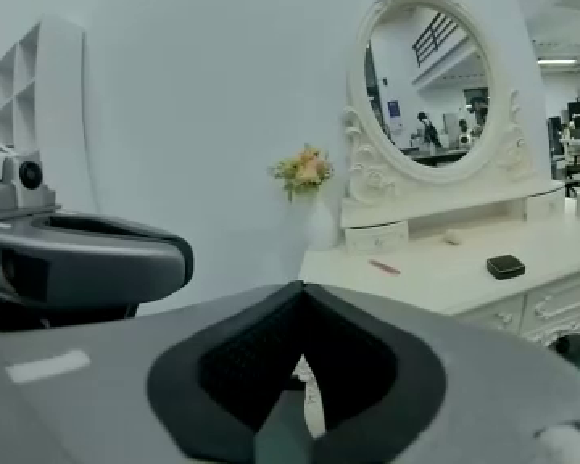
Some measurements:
Q: Which of these two is further from the camera: the spot at pixel (294,213), the spot at pixel (132,298)?
A: The spot at pixel (294,213).
Q: the depth at the spot at pixel (501,187)?
A: 631mm.
Q: Quick one: depth of the spot at pixel (426,45)?
A: 575mm.
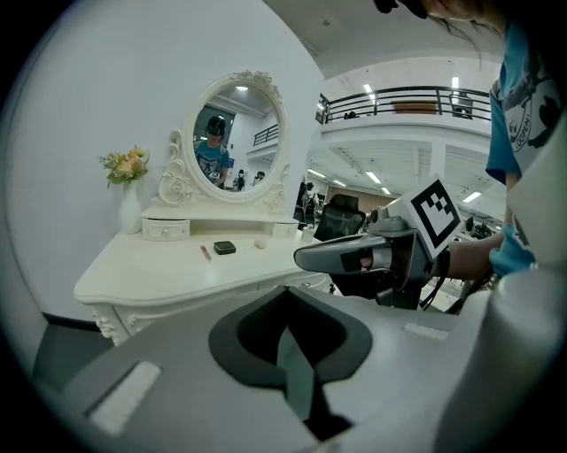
Q: Which of these two is further from the camera: the spot at pixel (253,225), the spot at pixel (367,139)?
A: The spot at pixel (367,139).
Q: the depth at the spot at pixel (310,274)?
A: 508mm.
Q: Quick one: depth of the spot at pixel (330,111)?
A: 2797mm.
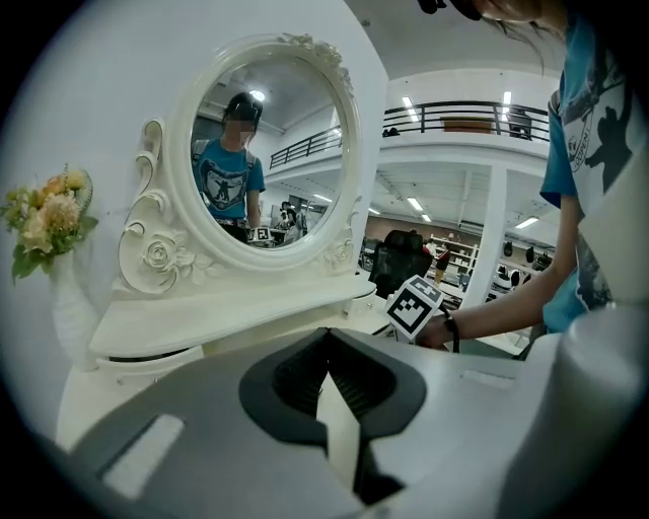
Q: Which of these two is further from the camera: the spot at pixel (412,248), the spot at pixel (465,299)?
A: The spot at pixel (465,299).
Q: the depth at the spot at pixel (389,260)?
A: 1303mm.
Q: Quick one: depth of the spot at pixel (391,277)?
A: 1270mm.
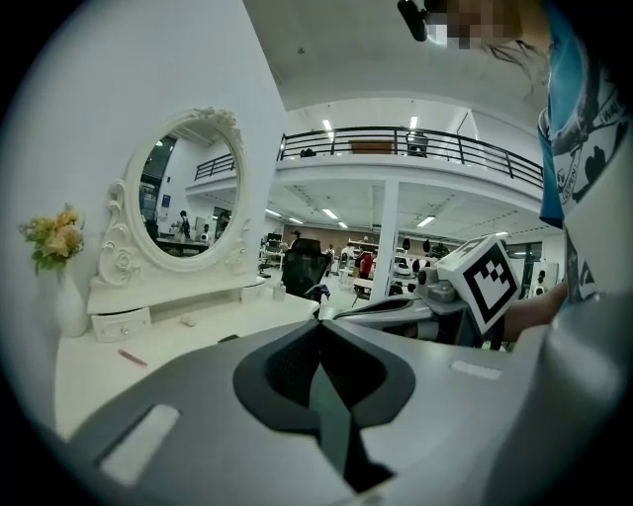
Q: Which of these two is further from the camera: the spot at pixel (428,217), the spot at pixel (190,328)?
A: The spot at pixel (428,217).
Q: the depth at the spot at pixel (280,188)?
A: 3591mm.
Q: Quick one: depth of the spot at pixel (415,265)?
A: 2644mm.
